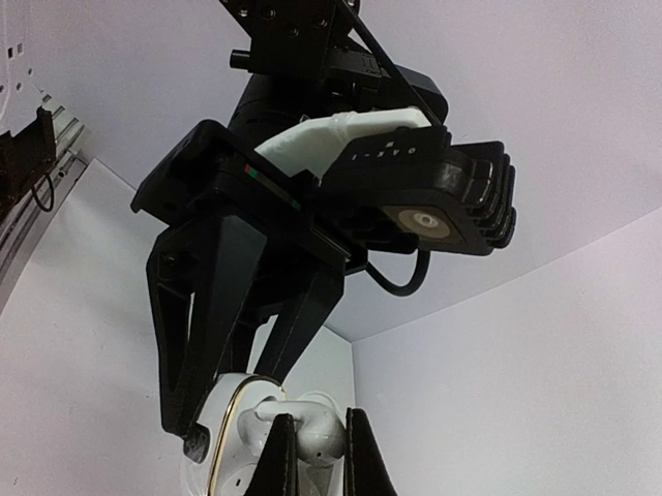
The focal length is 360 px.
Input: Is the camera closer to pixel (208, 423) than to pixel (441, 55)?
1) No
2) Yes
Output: 2) Yes
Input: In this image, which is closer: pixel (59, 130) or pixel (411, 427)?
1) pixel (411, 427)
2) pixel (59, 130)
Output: 2) pixel (59, 130)
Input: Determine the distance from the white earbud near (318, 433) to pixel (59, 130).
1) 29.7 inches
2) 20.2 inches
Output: 2) 20.2 inches
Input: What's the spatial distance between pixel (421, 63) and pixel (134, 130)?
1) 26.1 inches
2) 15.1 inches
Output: 2) 15.1 inches
